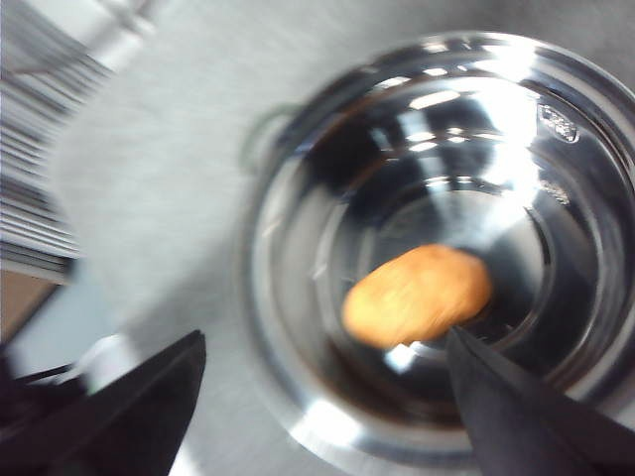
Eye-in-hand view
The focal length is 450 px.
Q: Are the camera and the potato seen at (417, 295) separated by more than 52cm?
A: no
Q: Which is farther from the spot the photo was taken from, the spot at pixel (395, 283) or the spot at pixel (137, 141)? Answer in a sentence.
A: Of the spot at pixel (395, 283) and the spot at pixel (137, 141), the more remote from the camera is the spot at pixel (137, 141).
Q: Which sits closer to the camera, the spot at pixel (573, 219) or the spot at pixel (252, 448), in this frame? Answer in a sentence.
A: Of the spot at pixel (573, 219) and the spot at pixel (252, 448), the camera is closer to the spot at pixel (573, 219).
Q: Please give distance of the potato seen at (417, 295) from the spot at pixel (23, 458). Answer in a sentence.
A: The distance from the potato seen at (417, 295) to the spot at pixel (23, 458) is 21.9cm.
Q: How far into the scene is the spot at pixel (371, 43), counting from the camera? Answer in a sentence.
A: The distance from the camera to the spot at pixel (371, 43) is 46.1cm.
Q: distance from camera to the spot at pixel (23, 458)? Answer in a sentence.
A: The spot at pixel (23, 458) lies at roughly 6.8cm from the camera.
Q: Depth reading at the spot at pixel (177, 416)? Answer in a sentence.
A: From the lens, the spot at pixel (177, 416) is about 10.4cm away.
